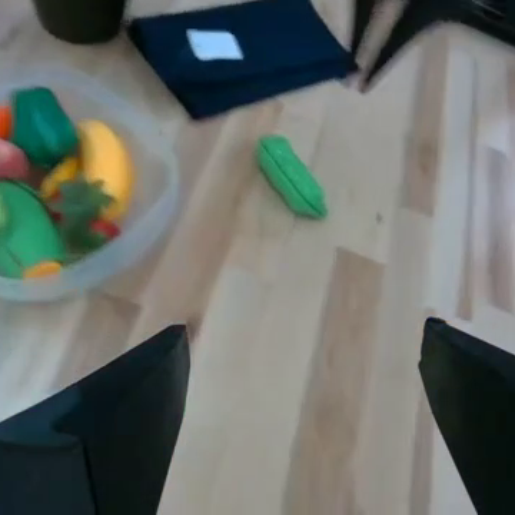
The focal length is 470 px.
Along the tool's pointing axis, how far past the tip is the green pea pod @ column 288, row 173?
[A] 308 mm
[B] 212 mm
A
